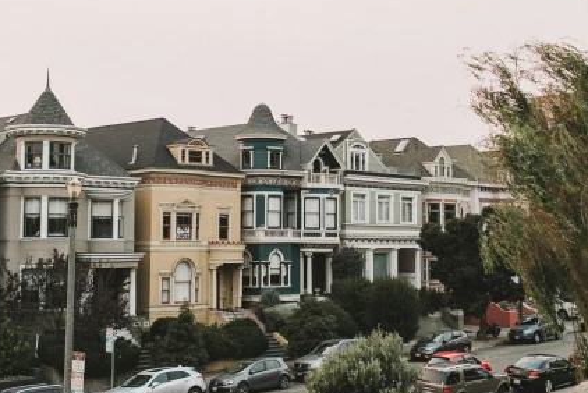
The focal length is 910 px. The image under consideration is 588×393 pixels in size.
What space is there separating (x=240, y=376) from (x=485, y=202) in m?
31.7

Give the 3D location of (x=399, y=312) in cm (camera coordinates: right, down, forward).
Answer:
(519, 572, 4540)

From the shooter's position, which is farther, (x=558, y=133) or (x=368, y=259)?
(x=368, y=259)

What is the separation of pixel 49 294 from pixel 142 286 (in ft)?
25.7

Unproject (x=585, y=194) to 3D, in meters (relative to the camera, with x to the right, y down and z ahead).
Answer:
(4.00, -0.03, 12.48)

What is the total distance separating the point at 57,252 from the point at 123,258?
3.51 m

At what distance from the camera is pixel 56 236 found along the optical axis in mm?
38912

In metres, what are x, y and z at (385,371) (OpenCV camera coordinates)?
(1.83, 3.49, 18.52)

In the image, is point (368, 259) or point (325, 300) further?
point (368, 259)

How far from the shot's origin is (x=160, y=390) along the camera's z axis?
104 feet

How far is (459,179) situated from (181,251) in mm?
23052

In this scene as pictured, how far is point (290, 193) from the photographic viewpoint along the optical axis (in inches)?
1958

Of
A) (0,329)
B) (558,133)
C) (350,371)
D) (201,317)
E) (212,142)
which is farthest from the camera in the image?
(212,142)

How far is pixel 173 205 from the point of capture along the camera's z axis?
144ft

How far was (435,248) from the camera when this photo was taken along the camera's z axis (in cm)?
4900

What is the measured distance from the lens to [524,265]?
14.0 meters

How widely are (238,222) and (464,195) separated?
64.3 ft

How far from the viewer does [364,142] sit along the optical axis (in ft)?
178

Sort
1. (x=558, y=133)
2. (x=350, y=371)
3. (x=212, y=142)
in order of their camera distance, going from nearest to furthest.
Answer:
(x=558, y=133) < (x=350, y=371) < (x=212, y=142)

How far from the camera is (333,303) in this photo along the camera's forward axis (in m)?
45.3

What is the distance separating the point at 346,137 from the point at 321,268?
25.7ft

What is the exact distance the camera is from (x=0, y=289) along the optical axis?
37.3 meters

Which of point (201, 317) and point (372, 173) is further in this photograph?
point (372, 173)
